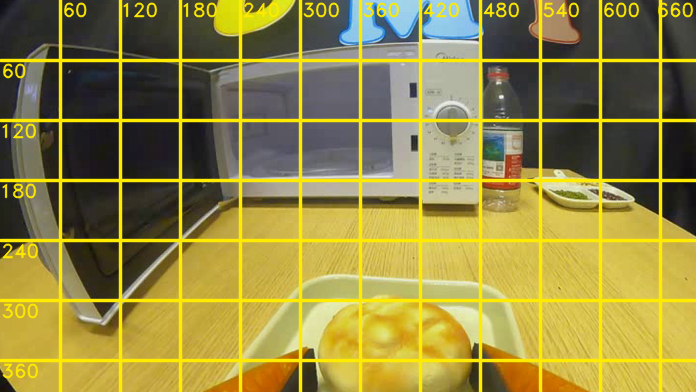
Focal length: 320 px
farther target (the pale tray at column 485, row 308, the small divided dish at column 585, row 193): the small divided dish
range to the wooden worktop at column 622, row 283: 18.2 cm
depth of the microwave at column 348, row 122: 42.8 cm
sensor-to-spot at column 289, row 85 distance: 41.7 cm
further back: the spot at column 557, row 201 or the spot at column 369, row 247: the spot at column 557, row 201
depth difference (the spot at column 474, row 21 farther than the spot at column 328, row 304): 38.4 cm
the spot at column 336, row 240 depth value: 33.0 cm
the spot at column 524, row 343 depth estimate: 14.9 cm
